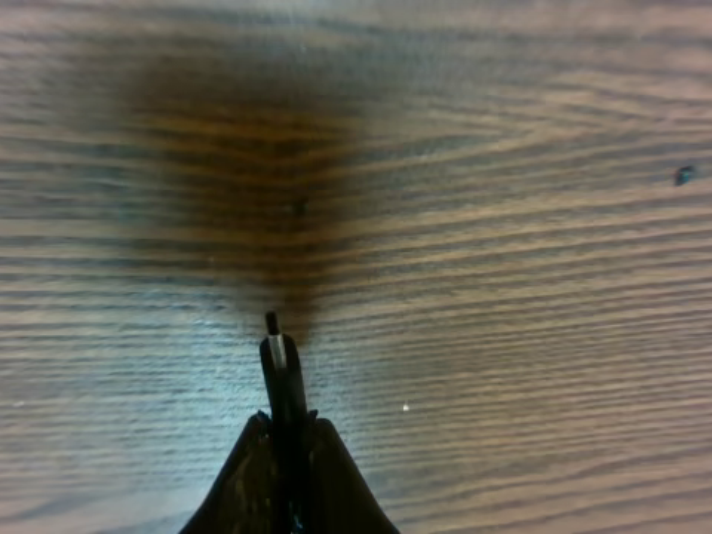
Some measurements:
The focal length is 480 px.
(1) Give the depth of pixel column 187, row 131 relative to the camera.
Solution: The camera is 9.7 centimetres from pixel column 187, row 131.
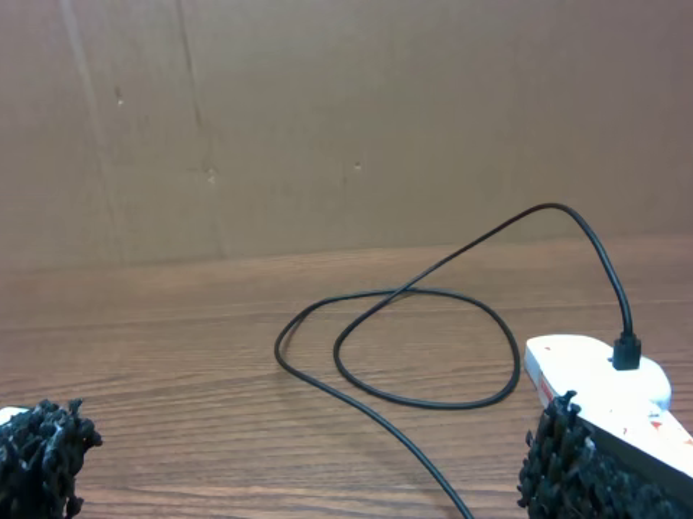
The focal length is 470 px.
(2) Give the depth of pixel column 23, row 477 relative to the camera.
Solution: The camera is 7.2 centimetres from pixel column 23, row 477.
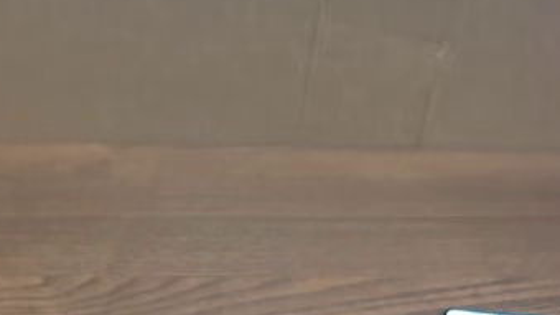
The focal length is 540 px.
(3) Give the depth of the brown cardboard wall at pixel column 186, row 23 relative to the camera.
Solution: The camera is 55.1 centimetres from the brown cardboard wall at pixel column 186, row 23.
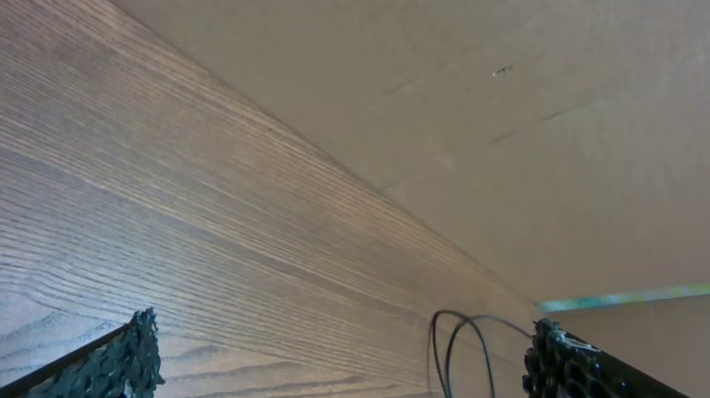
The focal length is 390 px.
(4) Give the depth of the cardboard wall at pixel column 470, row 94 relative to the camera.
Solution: The camera is 42.2 centimetres from the cardboard wall at pixel column 470, row 94.
